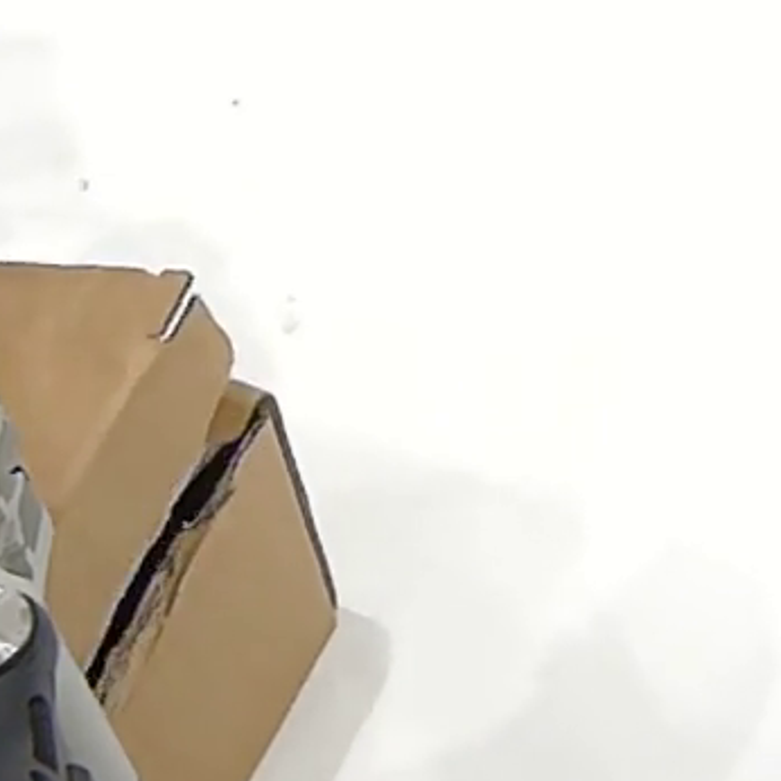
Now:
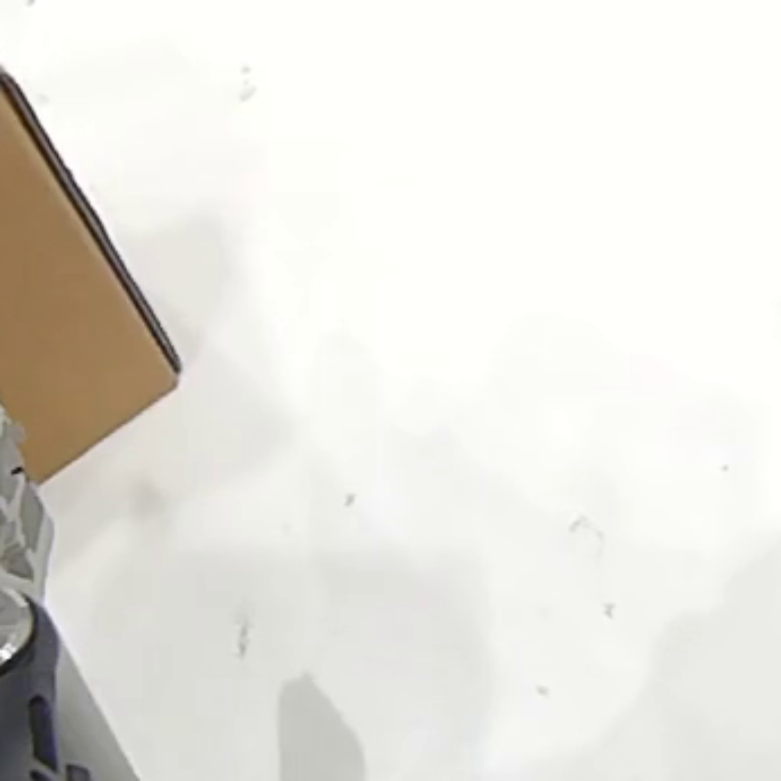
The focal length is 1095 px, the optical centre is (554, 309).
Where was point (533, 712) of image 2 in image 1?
out of view
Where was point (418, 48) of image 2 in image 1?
[455, 300]
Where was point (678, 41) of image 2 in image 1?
[703, 329]
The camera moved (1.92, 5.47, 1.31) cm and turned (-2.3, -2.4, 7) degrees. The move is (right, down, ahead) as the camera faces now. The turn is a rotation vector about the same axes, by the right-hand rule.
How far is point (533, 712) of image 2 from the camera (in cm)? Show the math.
Same point in image 1: out of view, so can't triangulate
Depth by eye: about 18.0 cm
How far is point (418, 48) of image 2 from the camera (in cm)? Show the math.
Same point in image 1: (455, 300)
Lens distortion: small
Corrected for the turn = (455, 300) rotated by (2.3, 2.4, -7) degrees = (498, 266)
Shift in y = 266 - 48 = 218 px
Pixels from centre = 266 - 309 = -43 px
Depth = (focal length * move down - pixels from centre * move ahead) / shift = (1095 * 5.47 - (-43) * 1.31) / 218 = (5989.65 - (-56.33)) / 218 = 6045.98 / 218 = 27.7 cm
